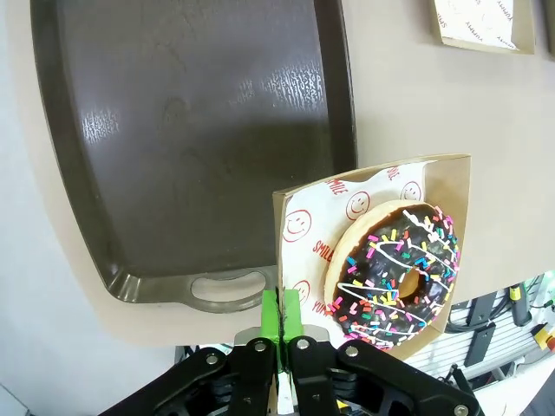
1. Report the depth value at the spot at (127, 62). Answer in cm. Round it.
roughly 25 cm
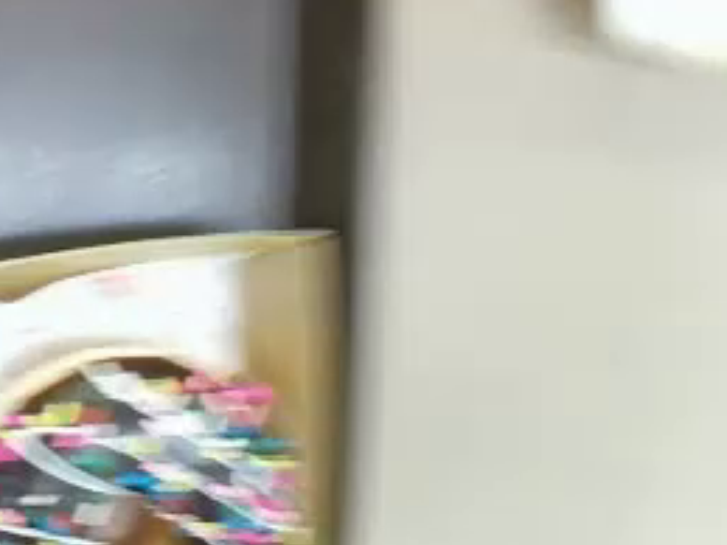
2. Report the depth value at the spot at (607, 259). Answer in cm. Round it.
roughly 38 cm
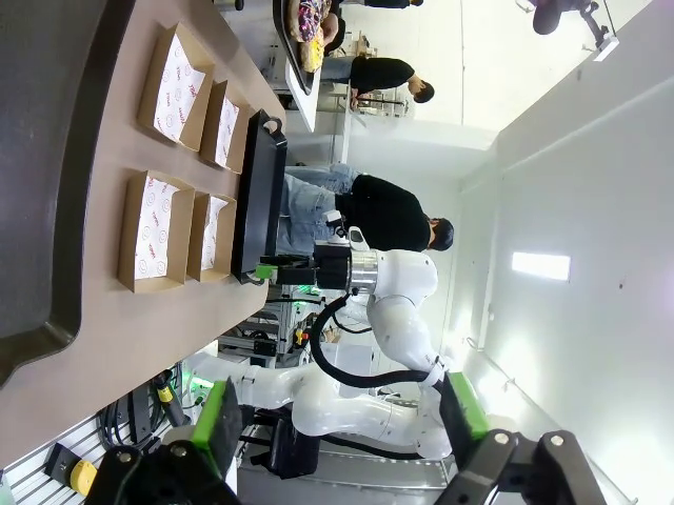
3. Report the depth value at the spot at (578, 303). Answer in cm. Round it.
roughly 241 cm
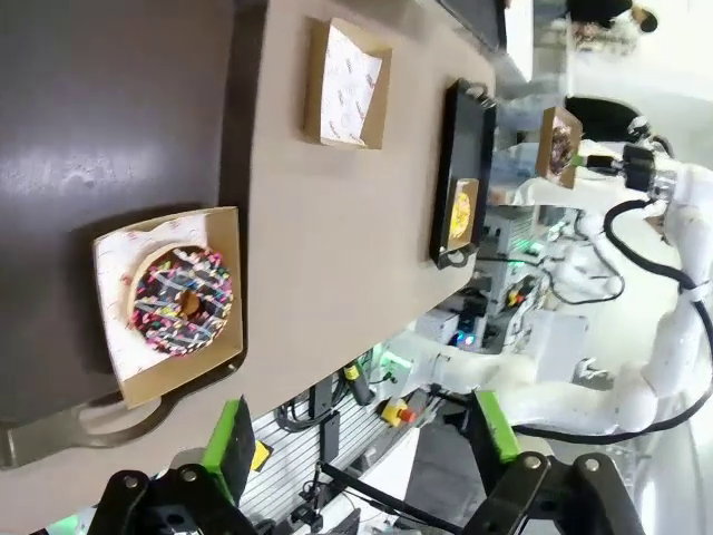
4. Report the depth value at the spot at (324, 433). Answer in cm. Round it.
roughly 90 cm
